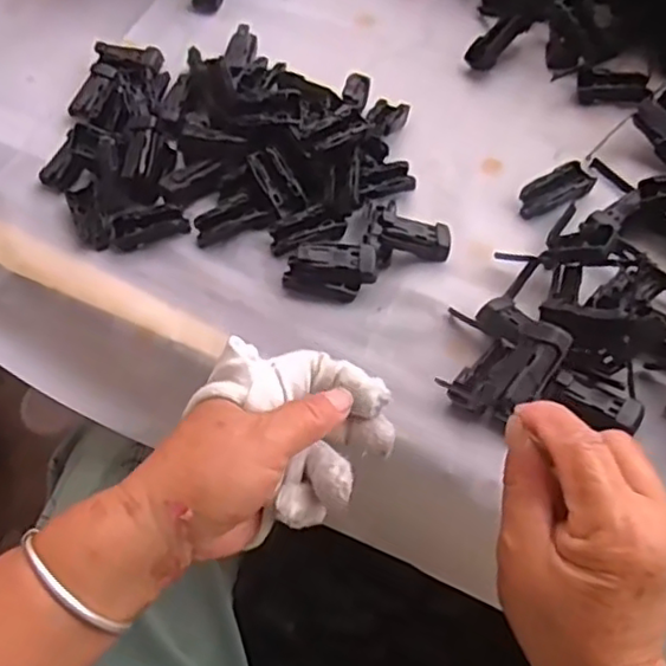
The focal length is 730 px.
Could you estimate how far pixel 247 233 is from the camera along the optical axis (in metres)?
0.473

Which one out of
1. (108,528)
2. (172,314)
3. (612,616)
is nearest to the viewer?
(612,616)

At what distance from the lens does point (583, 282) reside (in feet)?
1.409

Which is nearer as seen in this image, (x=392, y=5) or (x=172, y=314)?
(x=172, y=314)

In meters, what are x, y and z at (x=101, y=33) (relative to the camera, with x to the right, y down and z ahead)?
(-0.177, -0.226, 0.576)

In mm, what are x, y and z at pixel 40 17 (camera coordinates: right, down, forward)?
(-231, -247, 596)

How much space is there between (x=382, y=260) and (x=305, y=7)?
0.244 m

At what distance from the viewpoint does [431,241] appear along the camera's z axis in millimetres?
447

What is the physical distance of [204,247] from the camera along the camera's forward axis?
474mm

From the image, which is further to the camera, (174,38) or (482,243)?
(174,38)

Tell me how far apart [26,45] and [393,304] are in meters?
0.363

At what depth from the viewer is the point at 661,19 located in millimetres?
533

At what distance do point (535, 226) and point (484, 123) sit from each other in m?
0.093

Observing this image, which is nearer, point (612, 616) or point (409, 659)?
point (612, 616)

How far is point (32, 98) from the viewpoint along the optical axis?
0.540 meters

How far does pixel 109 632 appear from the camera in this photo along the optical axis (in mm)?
315

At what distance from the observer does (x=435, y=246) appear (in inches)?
17.68

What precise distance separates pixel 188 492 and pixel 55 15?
1.500ft

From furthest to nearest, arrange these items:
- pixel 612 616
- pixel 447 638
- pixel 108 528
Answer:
1. pixel 447 638
2. pixel 108 528
3. pixel 612 616

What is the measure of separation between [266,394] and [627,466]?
159mm

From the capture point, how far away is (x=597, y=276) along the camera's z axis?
0.432 meters

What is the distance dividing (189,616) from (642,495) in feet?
0.986

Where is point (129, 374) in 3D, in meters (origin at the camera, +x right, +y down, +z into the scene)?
(-0.132, 0.028, 0.467)
